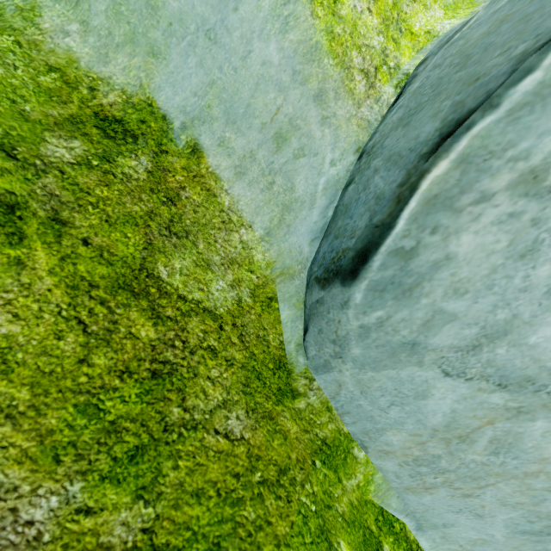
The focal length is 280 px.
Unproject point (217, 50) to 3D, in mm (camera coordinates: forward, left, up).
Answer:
(939, 198, 767)

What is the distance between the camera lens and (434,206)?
71cm

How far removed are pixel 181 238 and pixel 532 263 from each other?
1002 mm

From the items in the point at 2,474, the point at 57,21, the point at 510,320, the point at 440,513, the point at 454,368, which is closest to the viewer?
the point at 2,474

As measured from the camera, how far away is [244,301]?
3.41ft

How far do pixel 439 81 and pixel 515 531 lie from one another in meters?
1.49

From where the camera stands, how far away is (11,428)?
600mm

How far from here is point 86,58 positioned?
90 cm

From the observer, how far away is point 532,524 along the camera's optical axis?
87 centimetres

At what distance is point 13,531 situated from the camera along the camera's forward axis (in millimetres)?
553

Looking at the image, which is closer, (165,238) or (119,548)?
(119,548)

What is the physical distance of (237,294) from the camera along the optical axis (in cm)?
103

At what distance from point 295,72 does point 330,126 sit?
21 centimetres

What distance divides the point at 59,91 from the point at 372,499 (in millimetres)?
1744

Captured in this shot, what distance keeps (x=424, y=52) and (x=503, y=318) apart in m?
1.20

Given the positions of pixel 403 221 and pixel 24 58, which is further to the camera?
pixel 24 58

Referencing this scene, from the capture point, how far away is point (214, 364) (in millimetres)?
871

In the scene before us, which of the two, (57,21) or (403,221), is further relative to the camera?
(57,21)

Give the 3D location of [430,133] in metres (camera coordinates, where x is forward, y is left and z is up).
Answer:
(0.76, -0.43, 0.39)

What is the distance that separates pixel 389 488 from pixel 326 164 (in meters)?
1.24

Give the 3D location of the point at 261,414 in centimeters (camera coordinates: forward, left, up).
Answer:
(90, 5, -46)

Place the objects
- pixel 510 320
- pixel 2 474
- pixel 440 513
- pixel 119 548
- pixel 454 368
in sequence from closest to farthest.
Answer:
pixel 2 474, pixel 119 548, pixel 510 320, pixel 454 368, pixel 440 513

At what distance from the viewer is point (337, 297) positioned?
0.89 metres
